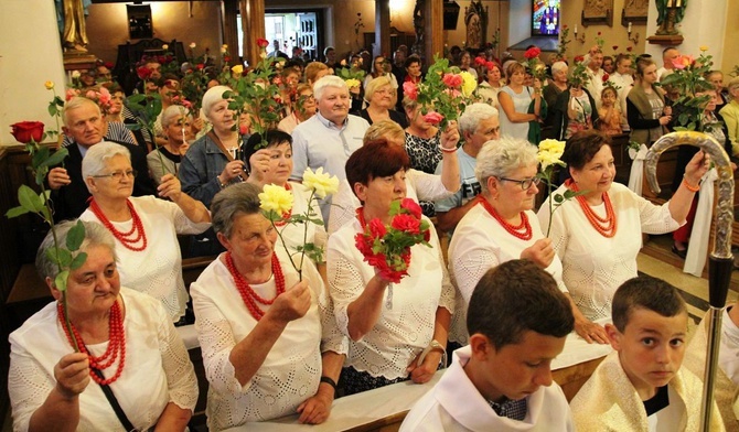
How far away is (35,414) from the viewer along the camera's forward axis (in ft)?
5.75

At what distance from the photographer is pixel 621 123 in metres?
7.41

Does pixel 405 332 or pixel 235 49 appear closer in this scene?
pixel 405 332

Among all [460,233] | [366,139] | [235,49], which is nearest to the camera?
[460,233]

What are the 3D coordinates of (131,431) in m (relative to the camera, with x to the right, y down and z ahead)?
(-0.70, 0.63, 2.02)

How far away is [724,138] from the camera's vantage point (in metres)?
5.10

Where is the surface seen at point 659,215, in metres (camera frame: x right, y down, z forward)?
(1.27, 0.00, 3.03)

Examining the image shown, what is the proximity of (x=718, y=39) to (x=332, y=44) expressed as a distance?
10.2 m

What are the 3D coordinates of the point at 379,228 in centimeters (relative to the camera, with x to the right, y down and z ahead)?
(3, 3, 185)

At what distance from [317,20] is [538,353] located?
54.0 feet

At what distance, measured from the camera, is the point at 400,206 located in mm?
1944

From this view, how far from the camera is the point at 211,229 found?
132 inches

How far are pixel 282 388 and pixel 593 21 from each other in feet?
41.8

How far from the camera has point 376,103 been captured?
4.47 meters

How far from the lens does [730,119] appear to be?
565 cm

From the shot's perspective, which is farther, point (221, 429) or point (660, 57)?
point (660, 57)

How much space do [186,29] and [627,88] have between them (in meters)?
11.1

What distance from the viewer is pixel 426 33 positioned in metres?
11.2

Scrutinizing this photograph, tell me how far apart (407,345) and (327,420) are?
1.30ft

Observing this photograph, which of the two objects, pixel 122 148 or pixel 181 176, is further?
pixel 181 176

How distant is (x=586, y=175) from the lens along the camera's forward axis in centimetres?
290

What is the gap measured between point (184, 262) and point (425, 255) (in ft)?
4.78

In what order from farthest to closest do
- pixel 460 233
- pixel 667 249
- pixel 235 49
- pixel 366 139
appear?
pixel 235 49 > pixel 667 249 > pixel 366 139 > pixel 460 233
